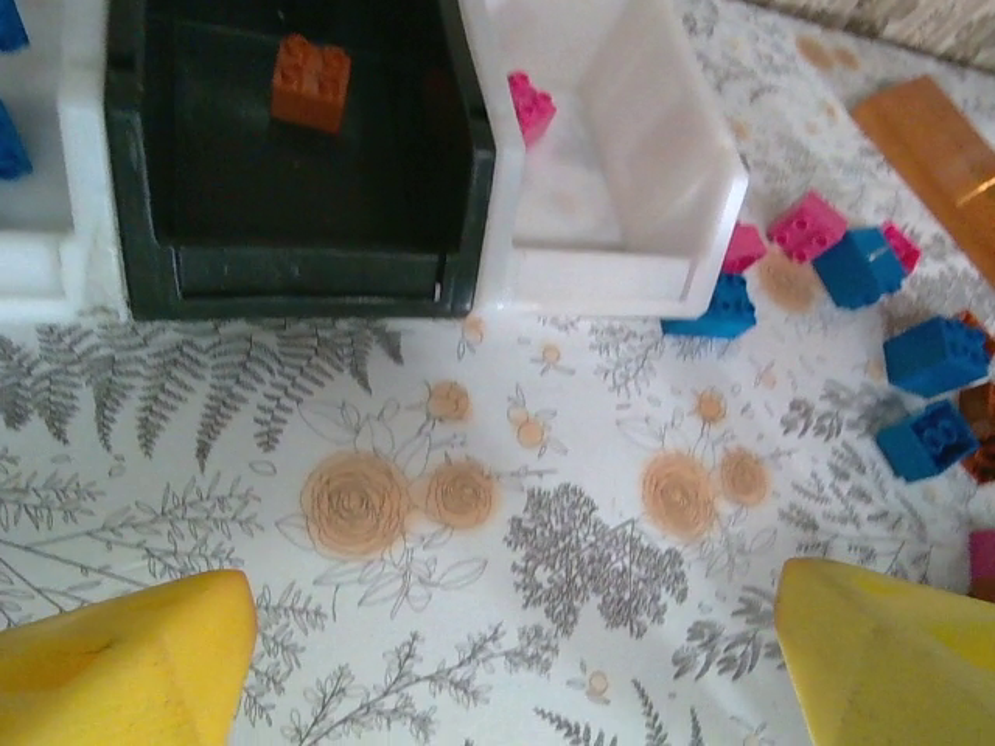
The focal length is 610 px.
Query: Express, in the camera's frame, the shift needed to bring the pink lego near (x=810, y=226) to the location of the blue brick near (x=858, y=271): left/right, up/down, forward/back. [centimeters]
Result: right 3.0, down 2.7, forward 0.2
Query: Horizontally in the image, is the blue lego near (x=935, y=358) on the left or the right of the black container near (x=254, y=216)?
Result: right
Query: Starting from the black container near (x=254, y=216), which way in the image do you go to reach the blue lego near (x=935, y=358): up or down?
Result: down
